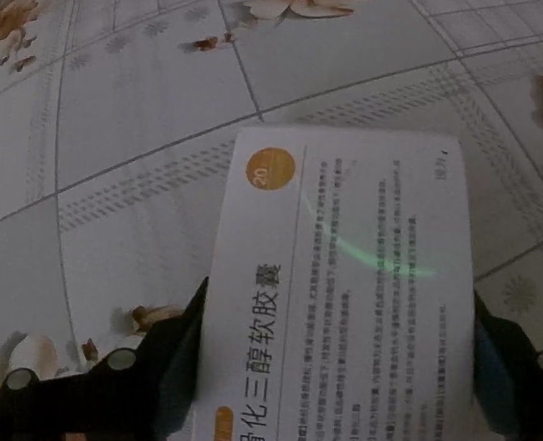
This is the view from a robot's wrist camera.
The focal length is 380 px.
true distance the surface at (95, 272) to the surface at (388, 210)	113 mm
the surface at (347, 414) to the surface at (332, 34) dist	165 mm
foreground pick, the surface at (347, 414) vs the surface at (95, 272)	the surface at (347, 414)
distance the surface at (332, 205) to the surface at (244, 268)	29 mm
